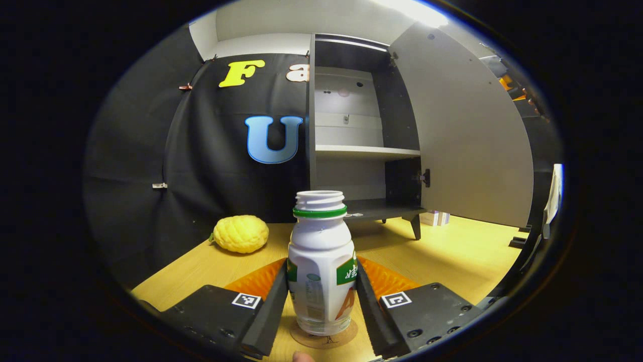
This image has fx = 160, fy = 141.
does point (249, 103) sit further than 60 inches away from the lens
A: No
B: Yes
A
I'm trying to figure out if point (227, 101) or point (317, 288) is closer to the camera. Which?
A: point (317, 288)
B: point (227, 101)
A
From where this photo was taken, how far away is point (436, 255)?
A: 13 inches
B: 2 inches
C: 3 inches
D: 6 inches
A
Determine whether point (304, 292) or point (277, 146) is closer to the camera.
A: point (304, 292)
B: point (277, 146)
A
what is distance between point (227, 101) and point (436, 255)
A: 96 inches
B: 49 inches
B
Let me know the depth of point (283, 269).
A: 8 inches
B: 2 inches
C: 4 inches
D: 1 inch
C
